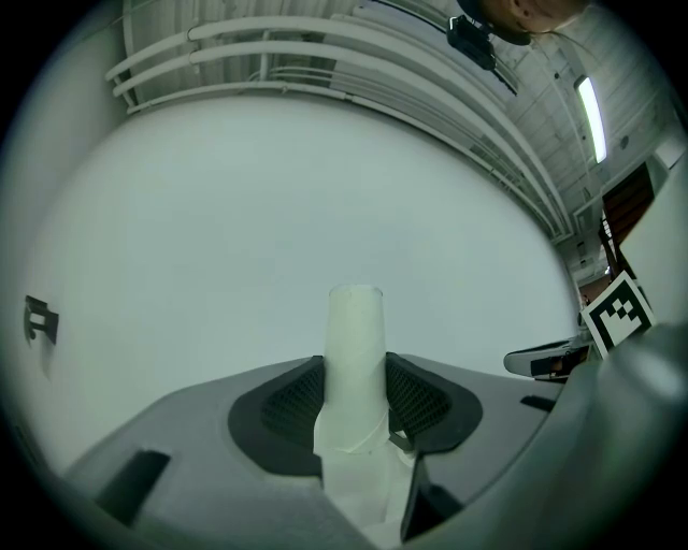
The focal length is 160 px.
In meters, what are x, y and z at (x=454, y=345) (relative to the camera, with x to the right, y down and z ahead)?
(0.277, 0.183, 0.356)

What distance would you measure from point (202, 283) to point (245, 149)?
49.2 cm

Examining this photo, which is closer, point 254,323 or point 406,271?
point 254,323

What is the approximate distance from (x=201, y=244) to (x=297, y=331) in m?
0.29

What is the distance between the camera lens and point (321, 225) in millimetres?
392

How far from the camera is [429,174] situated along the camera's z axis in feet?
2.26

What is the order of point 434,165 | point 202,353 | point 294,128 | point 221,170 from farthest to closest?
point 434,165 > point 294,128 > point 221,170 > point 202,353

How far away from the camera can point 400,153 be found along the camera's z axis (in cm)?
69.1

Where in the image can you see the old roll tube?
(355,334)

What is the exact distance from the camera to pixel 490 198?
911 mm

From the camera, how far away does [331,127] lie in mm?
625

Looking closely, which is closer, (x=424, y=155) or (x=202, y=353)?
(x=202, y=353)

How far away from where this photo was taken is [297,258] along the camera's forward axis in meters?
0.34

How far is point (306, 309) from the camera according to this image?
0.994ft

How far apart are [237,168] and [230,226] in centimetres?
23.9

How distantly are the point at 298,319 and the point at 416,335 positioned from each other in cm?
25.7

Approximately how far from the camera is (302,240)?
0.36 m

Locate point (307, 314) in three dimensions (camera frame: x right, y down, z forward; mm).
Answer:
(-74, 75, 300)
